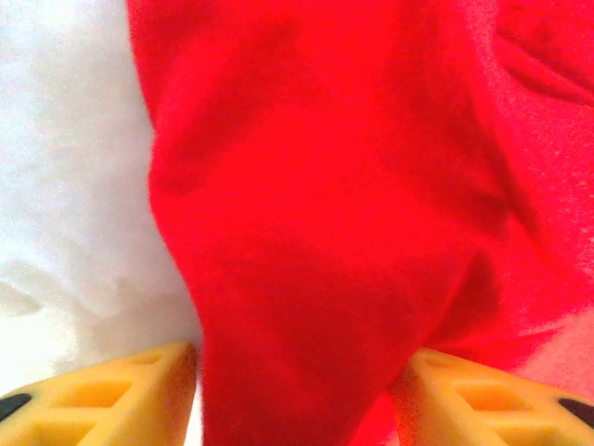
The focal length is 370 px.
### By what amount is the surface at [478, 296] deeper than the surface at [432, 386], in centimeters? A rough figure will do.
The surface at [478, 296] is 2 centimetres farther back.

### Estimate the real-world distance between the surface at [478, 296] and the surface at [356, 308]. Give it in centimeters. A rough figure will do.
~3 centimetres

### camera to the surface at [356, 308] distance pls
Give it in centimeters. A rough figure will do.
About 8 centimetres.

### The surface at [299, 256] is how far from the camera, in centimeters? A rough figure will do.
It's about 8 centimetres away.

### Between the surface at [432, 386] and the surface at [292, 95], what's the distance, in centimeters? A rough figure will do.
Straight line: 6 centimetres.

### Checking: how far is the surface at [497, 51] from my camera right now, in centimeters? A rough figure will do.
Maybe 8 centimetres.

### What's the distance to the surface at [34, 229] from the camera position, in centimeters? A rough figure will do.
Somewhere near 8 centimetres.

